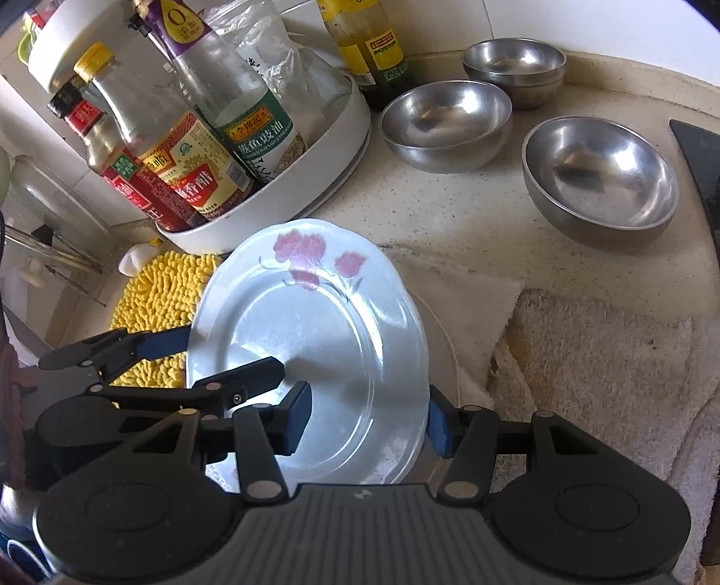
What distance is the surface at (549,551) from the camera at?
Approximately 3.6 cm.

What distance is the surface at (119,243) from the camera at?
Approximately 44.4 cm.

What distance is the plate at (311,342) from the camera at?
Approximately 15.6 cm.

